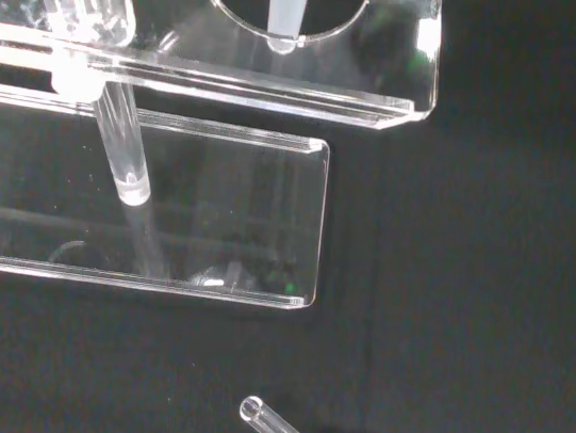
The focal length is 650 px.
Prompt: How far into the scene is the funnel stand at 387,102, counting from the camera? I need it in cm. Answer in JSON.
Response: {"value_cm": 16.9}

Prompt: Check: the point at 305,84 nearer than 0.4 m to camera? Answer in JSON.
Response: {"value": true}

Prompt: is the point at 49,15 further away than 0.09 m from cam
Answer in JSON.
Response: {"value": true}

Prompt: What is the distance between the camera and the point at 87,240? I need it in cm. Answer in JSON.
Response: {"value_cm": 33.6}

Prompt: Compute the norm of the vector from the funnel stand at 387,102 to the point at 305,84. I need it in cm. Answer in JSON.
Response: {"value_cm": 2.2}

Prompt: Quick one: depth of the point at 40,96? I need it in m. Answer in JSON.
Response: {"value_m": 0.361}

